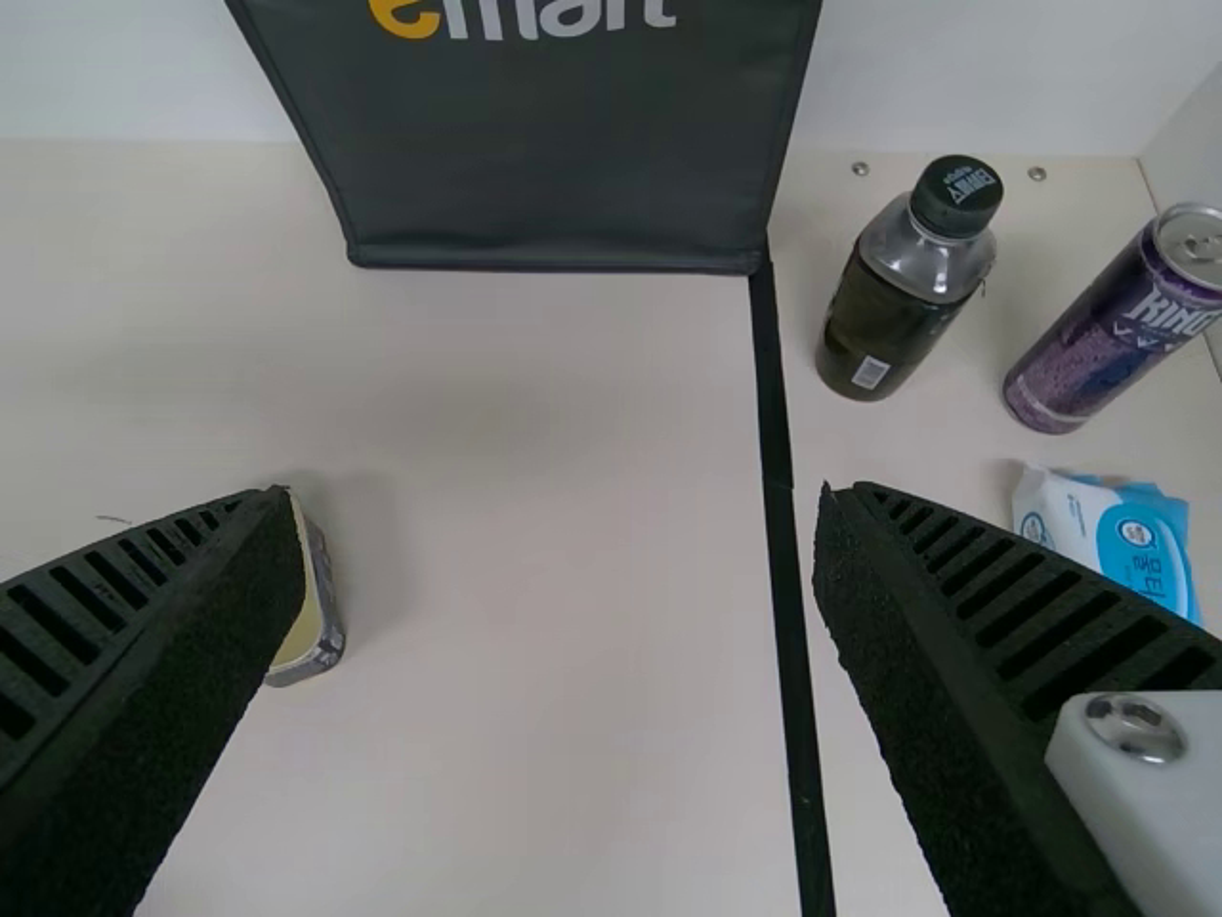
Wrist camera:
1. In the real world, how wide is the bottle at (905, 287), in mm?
Approximately 68 mm.
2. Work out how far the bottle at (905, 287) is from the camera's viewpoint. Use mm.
Approximately 404 mm.
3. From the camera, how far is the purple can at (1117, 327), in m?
Approximately 0.404 m.
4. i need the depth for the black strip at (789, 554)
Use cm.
Approximately 46.0 cm.
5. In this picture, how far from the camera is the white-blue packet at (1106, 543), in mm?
Approximately 422 mm.
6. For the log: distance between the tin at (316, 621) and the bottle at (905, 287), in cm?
Approximately 36.6 cm.
